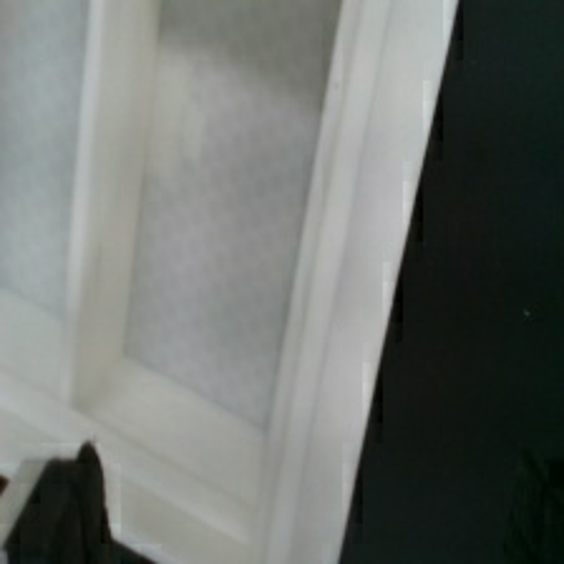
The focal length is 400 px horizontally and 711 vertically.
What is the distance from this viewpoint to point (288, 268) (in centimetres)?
15.5

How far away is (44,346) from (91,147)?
58 millimetres

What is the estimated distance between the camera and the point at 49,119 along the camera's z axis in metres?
0.154

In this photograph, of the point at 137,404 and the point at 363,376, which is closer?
the point at 363,376

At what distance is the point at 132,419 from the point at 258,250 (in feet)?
0.186

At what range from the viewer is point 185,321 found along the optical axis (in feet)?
0.530

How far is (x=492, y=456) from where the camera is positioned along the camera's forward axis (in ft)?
0.521

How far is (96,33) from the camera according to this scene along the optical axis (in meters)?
0.116

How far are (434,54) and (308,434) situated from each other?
0.227ft

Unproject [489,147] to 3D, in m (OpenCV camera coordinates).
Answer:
(0.073, -0.026, 0.143)

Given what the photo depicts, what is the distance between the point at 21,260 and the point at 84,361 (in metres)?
0.054

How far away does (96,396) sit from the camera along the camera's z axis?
0.141 metres

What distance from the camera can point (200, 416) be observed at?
15.6cm

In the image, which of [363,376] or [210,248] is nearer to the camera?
[363,376]

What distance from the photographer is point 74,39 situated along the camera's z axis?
0.489ft

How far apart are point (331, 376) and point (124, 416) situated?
0.073 meters

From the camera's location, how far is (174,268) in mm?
159

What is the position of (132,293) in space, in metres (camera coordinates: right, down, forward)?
(-0.062, 0.004, 0.161)

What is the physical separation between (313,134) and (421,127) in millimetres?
43

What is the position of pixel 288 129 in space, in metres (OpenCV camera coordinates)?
(0.001, -0.031, 0.148)
